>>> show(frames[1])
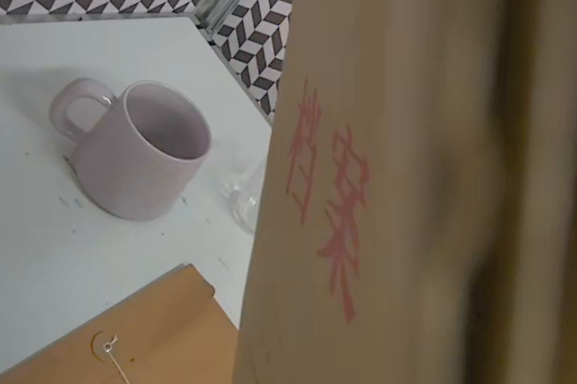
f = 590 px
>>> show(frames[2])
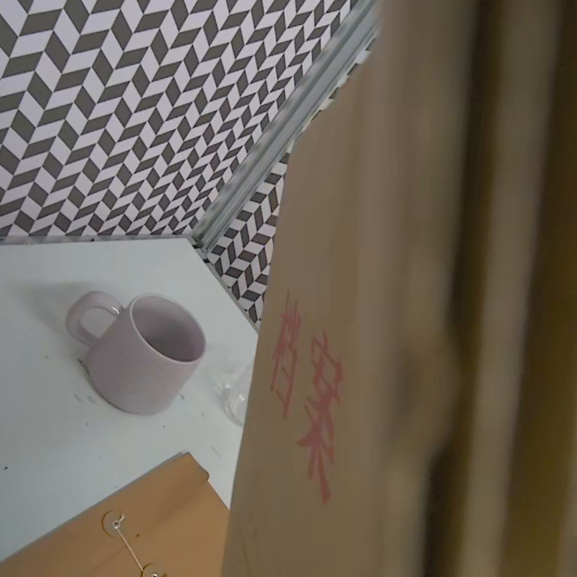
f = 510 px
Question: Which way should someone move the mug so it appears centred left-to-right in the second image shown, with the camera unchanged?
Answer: right

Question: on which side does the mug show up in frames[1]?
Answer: left

